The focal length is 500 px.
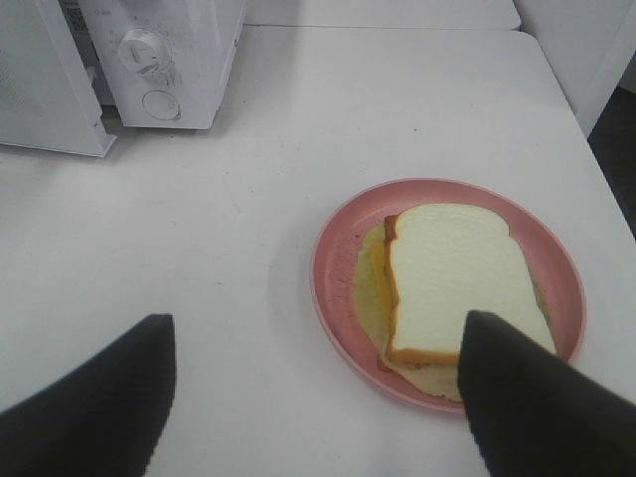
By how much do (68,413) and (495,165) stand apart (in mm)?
493

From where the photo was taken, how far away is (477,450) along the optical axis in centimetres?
33.1

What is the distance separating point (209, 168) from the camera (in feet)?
1.655

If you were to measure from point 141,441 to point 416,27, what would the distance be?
0.685 m

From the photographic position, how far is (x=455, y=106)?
1.876 ft

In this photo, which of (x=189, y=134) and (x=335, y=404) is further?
(x=189, y=134)

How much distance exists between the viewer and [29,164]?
0.507 metres

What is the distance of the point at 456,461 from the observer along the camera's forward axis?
0.326 meters

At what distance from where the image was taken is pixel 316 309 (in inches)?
14.69

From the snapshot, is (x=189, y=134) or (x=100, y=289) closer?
(x=100, y=289)

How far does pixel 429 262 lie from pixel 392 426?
0.117 metres

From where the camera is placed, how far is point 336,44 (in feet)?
2.160

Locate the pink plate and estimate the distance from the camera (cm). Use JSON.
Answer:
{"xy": [339, 268], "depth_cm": 41.8}

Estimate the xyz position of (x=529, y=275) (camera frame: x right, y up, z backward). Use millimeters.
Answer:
(155, -41, -366)

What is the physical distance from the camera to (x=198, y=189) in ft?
1.591

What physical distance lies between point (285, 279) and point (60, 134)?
0.274 metres

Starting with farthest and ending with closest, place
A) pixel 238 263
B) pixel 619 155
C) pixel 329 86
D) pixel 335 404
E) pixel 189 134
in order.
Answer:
pixel 619 155 → pixel 329 86 → pixel 189 134 → pixel 238 263 → pixel 335 404

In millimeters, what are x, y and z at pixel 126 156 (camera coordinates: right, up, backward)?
(-197, 66, -515)
